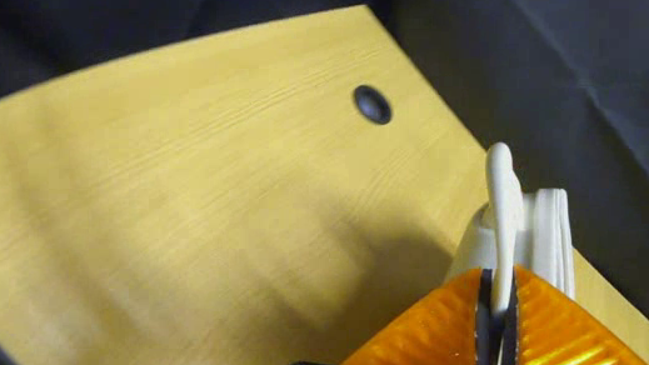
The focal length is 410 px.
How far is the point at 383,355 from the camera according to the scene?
0.312 feet

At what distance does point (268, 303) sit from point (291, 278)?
3.1 centimetres

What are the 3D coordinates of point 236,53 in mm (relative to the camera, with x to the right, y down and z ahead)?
(-89, -124, 347)

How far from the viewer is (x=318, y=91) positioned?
386 millimetres

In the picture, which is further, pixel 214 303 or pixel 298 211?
pixel 298 211

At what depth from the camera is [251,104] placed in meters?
0.338

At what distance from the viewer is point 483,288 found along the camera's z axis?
11.8 centimetres

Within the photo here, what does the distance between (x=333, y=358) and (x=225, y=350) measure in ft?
0.252

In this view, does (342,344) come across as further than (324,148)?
No

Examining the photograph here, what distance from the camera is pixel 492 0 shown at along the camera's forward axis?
381 millimetres

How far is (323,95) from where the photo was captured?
388 millimetres

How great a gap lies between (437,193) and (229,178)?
0.745 ft

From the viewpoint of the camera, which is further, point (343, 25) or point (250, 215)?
point (343, 25)

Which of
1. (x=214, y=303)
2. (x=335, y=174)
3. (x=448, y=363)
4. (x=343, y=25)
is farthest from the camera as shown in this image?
(x=343, y=25)

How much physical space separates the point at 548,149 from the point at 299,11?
0.427m

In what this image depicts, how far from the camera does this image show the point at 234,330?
24.1 cm

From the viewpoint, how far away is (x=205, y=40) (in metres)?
0.331

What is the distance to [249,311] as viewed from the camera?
254mm

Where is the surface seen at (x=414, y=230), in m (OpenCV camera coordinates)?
(0.083, 0.052, 0.372)

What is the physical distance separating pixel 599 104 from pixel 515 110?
0.358 ft

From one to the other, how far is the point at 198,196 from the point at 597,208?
50.5 cm

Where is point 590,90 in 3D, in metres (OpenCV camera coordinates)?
(0.307, -0.118, 0.374)

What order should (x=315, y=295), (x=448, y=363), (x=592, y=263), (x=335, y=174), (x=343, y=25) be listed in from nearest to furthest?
1. (x=448, y=363)
2. (x=315, y=295)
3. (x=335, y=174)
4. (x=343, y=25)
5. (x=592, y=263)
